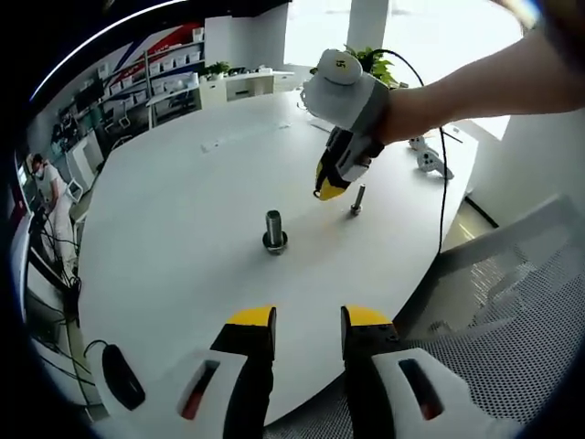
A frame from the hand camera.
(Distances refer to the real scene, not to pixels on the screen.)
**How far are the spot at (x=320, y=272) and the spot at (x=301, y=155) from each other? Tell me briefly.**
Around 31cm.

**Hey, which is nearer the camera, the spot at (x=248, y=164) or the smaller bolt @ (x=358, y=200)? Answer in a sentence.**
That would be the smaller bolt @ (x=358, y=200).

**In this picture, how far from the camera is the spot at (x=301, y=155)? Tell me briefly.**
47cm.

**How far into the scene is the spot at (x=322, y=321), counting from the camera? Answer in a sentence.**
It's about 22cm away.

**please estimate depth for the spot at (x=320, y=272)
Tell me briefly.**
About 26cm from the camera.

**I'm trying to tell which is farther from the camera, the spot at (x=286, y=335) or the spot at (x=321, y=128). Answer in a sentence.**
My answer is the spot at (x=321, y=128).

**What depth does the camera see the spot at (x=365, y=303) at? Tell me briefly.**
Close to 23cm.

**Estimate the real-world distance between the spot at (x=248, y=164) and the smaller bolt @ (x=358, y=200). Tell me briefly.**
27cm

